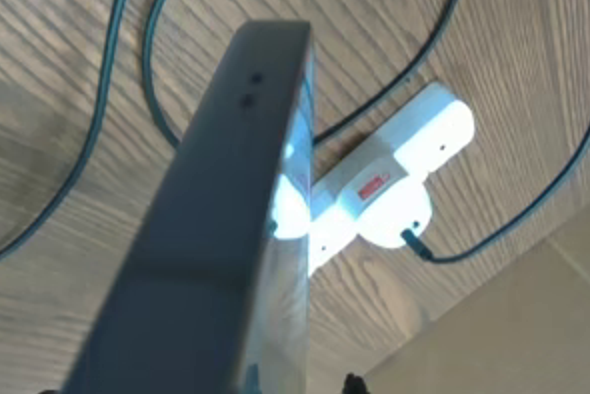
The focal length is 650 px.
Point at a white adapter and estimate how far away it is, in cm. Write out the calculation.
Position in the image: (371, 205)
Opposite edges: (354, 148), (423, 229)
Size in pixels = sqrt((423 - 354)^2 + (229 - 148)^2) = 106 px
Physical size: about 7.1 cm
Distance from the camera = focal length * physical size / size in pixels = 650 * 7.1 / 106 = 43.5 cm
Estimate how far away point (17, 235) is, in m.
0.356
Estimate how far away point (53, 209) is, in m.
0.349
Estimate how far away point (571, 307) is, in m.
0.708
